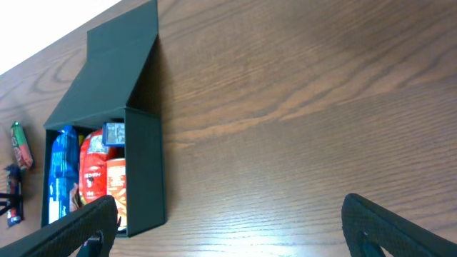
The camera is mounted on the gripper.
> left or right of the jaws: the box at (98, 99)
left
> Along the gripper's pointing direction, would the box lie beyond a 20 inches advance? Write 1 for yes and 0 for no.
0
